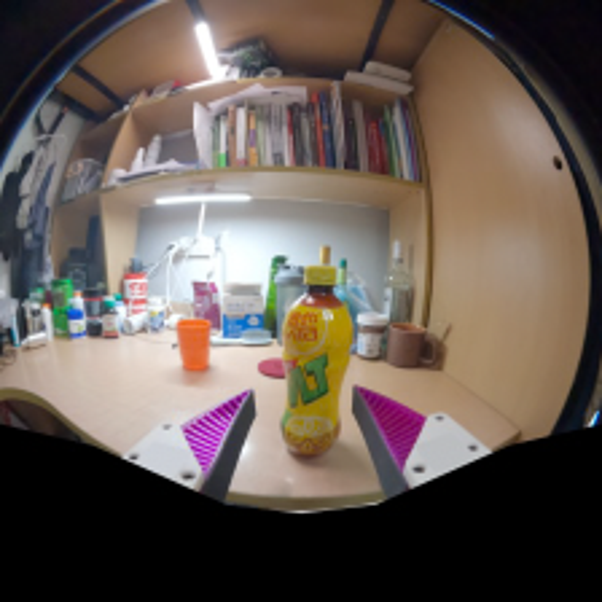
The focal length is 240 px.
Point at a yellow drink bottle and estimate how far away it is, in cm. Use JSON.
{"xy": [318, 329], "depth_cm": 19.6}
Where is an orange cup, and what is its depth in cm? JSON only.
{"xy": [192, 334], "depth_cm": 41.0}
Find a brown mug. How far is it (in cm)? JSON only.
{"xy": [407, 342], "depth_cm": 48.9}
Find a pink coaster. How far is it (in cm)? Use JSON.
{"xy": [272, 366], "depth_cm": 47.8}
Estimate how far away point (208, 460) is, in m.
0.071
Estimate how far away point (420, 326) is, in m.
0.570
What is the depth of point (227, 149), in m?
0.535
